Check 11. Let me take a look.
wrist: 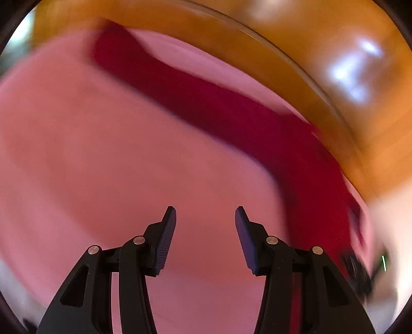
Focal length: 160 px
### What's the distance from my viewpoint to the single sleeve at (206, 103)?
approximately 24.0 centimeters

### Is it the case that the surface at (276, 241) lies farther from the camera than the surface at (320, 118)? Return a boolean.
false

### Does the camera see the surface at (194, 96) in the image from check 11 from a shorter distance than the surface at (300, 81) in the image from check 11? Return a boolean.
true

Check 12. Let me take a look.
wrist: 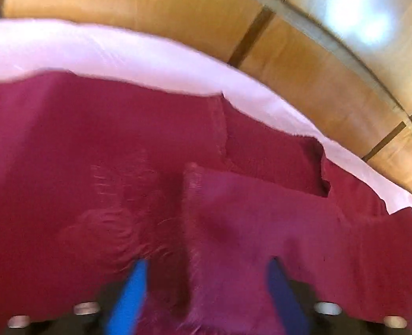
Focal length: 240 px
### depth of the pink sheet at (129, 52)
approximately 27.0 centimeters

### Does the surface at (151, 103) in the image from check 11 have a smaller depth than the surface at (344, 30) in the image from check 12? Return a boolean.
true

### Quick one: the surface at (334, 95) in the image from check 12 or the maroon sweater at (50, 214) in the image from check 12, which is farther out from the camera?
the surface at (334, 95) in the image from check 12

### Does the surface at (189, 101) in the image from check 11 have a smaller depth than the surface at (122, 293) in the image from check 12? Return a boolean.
false

